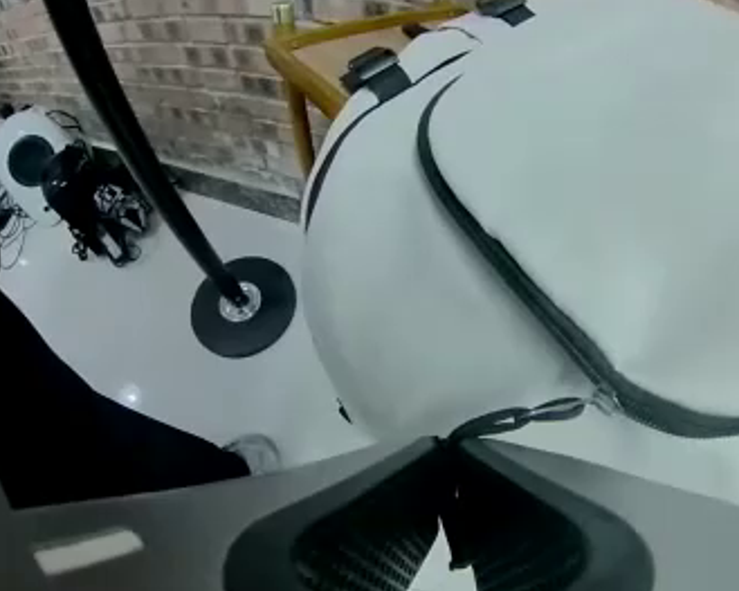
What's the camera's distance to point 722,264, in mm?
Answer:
around 91 mm
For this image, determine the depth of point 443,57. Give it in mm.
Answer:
around 201 mm
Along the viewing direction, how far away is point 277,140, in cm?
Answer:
around 80.5 cm
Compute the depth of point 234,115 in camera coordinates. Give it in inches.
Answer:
around 31.0 in
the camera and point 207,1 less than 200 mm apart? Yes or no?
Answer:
no
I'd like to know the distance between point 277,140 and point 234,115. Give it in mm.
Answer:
around 128 mm
